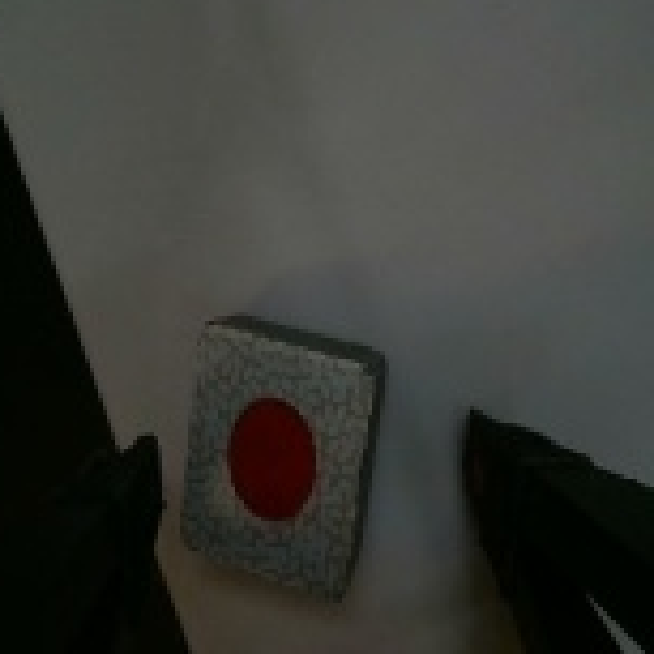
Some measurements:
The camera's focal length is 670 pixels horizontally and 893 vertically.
pixel x=61, y=40 z-depth - 16.3 cm
pixel x=365, y=331 z-depth - 14.9 cm
pixel x=245, y=215 z-depth - 15.4 cm
pixel x=446, y=57 z-depth - 14.5 cm
pixel x=596, y=220 z-depth - 14.1 cm
